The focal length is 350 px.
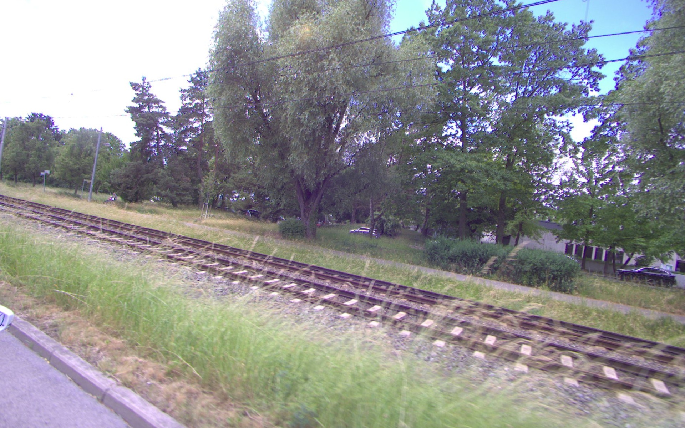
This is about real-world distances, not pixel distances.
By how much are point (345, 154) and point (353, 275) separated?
14222mm

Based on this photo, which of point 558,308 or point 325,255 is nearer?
point 558,308

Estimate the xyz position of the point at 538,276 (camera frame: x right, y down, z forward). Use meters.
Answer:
(9.58, 2.51, 17.35)

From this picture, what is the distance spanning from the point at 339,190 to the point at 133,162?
29945 millimetres

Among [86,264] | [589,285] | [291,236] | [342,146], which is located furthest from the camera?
[291,236]

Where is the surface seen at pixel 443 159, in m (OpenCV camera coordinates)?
(6.60, -4.08, 23.45)

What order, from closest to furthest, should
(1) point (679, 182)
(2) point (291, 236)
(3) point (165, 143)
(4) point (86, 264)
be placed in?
(4) point (86, 264), (1) point (679, 182), (2) point (291, 236), (3) point (165, 143)

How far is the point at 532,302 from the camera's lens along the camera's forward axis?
13330 millimetres

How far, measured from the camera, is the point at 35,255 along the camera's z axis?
5.29 meters

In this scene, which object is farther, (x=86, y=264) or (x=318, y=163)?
(x=318, y=163)

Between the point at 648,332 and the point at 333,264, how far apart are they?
453 inches

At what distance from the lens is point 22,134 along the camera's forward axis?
5357cm

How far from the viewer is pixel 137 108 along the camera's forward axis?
39.3 metres

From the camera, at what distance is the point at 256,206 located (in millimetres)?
36306

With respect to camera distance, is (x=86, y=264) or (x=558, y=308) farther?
(x=558, y=308)

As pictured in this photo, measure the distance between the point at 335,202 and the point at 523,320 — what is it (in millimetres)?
16576

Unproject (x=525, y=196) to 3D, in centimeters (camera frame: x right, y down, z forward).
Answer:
(1484, -215, 2878)

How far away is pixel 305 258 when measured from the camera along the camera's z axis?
737 inches

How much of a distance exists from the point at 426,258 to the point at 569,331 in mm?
11881

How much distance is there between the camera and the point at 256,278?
1027 cm

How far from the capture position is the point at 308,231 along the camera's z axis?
25.4 metres

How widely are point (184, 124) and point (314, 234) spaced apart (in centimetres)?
2615

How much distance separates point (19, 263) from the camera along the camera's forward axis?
202 inches
